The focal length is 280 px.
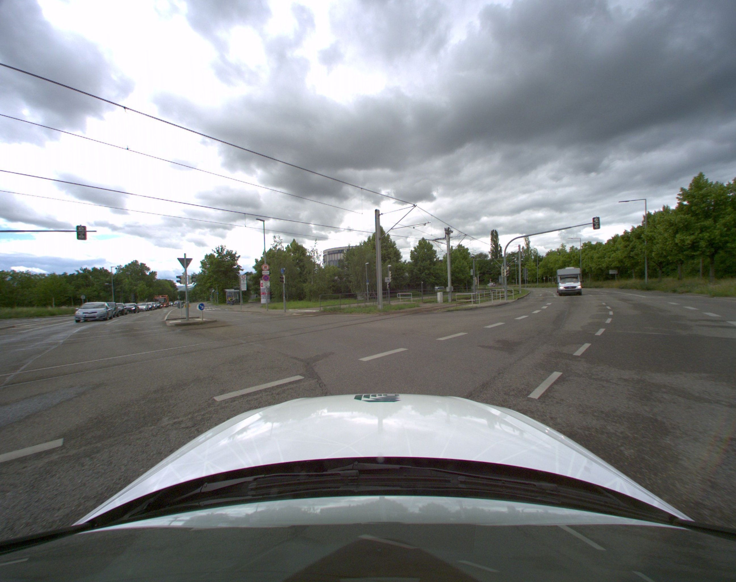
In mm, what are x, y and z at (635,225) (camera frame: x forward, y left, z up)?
(40042, -38134, 9146)

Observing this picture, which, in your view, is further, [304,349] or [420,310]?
[420,310]

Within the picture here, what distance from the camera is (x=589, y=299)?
71.1 ft

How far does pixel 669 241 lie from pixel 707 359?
29512mm

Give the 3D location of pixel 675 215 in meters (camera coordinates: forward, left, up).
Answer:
(25.42, -27.95, 6.71)

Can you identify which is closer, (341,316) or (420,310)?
(341,316)

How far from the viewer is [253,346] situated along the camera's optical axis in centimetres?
822

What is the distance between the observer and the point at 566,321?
432 inches

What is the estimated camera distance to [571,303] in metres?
19.0

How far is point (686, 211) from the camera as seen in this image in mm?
25350

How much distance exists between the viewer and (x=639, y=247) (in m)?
37.0

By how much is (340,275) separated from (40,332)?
37026 mm

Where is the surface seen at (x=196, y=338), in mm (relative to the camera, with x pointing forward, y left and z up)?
(10700, 6850, -1864)

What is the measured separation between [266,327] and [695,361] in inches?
533

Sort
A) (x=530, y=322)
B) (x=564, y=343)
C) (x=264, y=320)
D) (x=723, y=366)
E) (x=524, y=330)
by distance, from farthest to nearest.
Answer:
(x=264, y=320) → (x=530, y=322) → (x=524, y=330) → (x=564, y=343) → (x=723, y=366)

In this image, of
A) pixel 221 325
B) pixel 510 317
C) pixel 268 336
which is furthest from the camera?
pixel 221 325

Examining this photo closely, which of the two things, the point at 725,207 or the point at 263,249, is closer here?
the point at 725,207

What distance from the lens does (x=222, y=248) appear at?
5315 centimetres

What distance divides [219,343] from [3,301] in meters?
57.4

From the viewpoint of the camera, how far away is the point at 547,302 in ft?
69.1

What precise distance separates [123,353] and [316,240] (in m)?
28.8

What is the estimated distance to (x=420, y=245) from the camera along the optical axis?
172 ft

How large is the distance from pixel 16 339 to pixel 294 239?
45.0 metres
